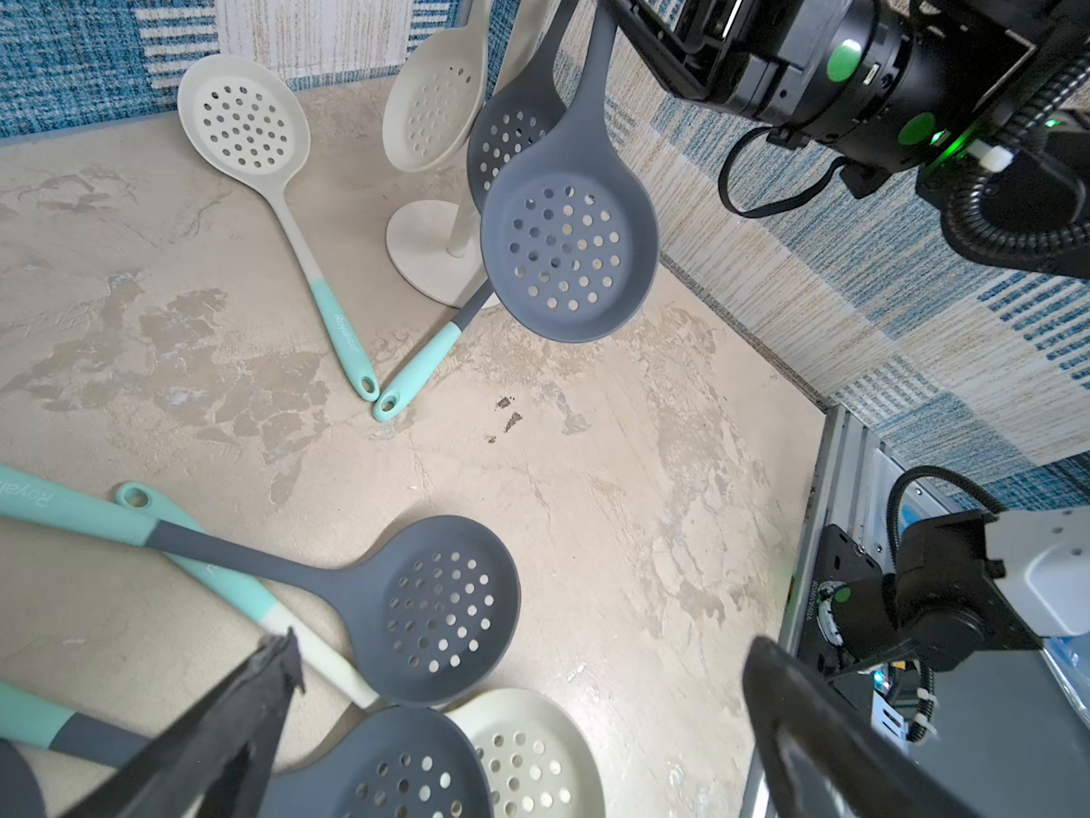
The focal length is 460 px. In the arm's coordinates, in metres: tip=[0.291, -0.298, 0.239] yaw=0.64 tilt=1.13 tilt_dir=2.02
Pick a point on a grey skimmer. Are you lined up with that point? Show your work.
Grey skimmer: at (570, 249)
Going straight down, the gripper lands at: (385, 713)
Gap right in the picture ≈ 0.047 m
Gap up in the picture ≈ 0.201 m
Picture right, in the arm's axes = (cos(yaw), sin(yaw)) = (cos(0.64), sin(0.64)) = (0.802, 0.597)
Picture up, in the arm's axes = (-sin(yaw), cos(yaw)) = (-0.597, 0.802)
Move = gap right × picture right + gap up × picture up = 0.047 × (0.802, 0.597) + 0.201 × (-0.597, 0.802) = (-0.082, 0.189) m
Goal = tip + move = (0.291, -0.298) + (-0.082, 0.189) = (0.209, -0.109) m
Length of the move = √((-0.082)² + 0.189²) = 0.206 m
Lined up (within 0.02 m)? 0.206 ≥ 0.02, so no
